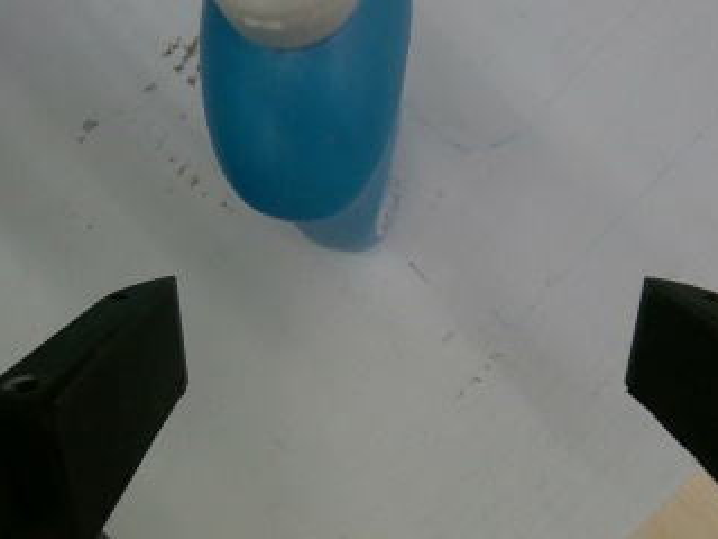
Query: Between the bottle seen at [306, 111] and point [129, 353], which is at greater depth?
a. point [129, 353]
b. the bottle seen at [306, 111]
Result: b. the bottle seen at [306, 111]
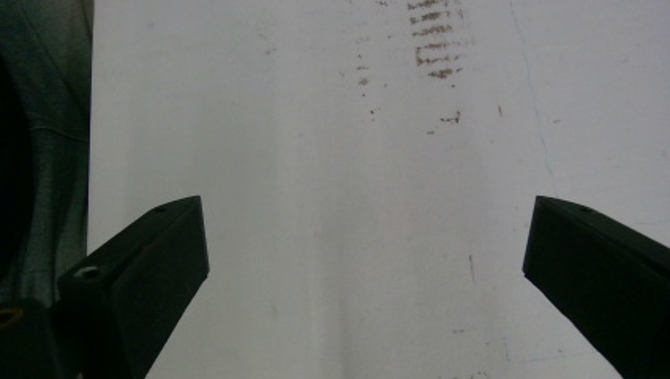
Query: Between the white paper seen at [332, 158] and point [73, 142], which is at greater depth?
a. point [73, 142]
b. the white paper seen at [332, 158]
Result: a. point [73, 142]
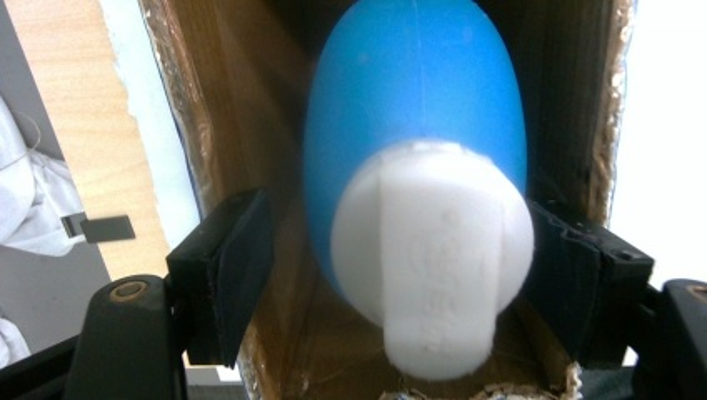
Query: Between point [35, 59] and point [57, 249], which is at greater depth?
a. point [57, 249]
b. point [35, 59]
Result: a. point [57, 249]
